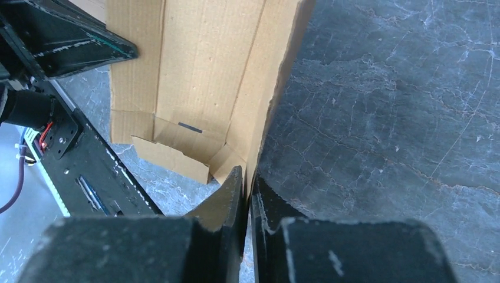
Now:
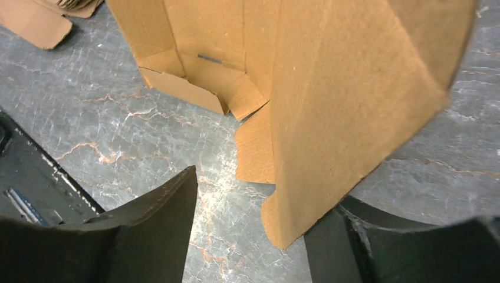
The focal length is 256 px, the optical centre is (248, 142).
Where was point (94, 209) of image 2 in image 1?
[147, 203]
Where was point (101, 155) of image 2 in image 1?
hidden
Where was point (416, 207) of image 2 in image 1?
[485, 242]
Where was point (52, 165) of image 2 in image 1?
[114, 159]
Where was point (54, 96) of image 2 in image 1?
hidden
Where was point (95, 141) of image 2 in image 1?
hidden
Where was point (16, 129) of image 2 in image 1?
[86, 124]
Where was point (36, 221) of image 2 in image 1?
[99, 208]
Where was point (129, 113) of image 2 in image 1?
hidden
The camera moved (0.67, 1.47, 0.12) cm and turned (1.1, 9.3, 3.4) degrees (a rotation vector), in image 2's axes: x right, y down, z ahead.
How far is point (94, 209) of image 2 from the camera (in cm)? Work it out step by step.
In image 1: (147, 203)
Lens distortion: small
With the camera's turn undone = (147, 203) rotated by (-1.1, -9.3, -3.4) degrees = (99, 221)
Shift in y = 221 - 209 = 12 px
Pixels from centre = 221 - 142 = 79 px
Depth = (focal length × move down - pixels from centre × move ahead) / shift = (256 × 1.47 - 79 × 0.12) / 12 = (376.32 - 9.48) / 12 = 366.84 / 12 = 30.6 cm
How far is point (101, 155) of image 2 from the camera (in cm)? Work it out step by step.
In image 1: hidden, so can't triangulate
Depth by eye ≈ 31.5 cm
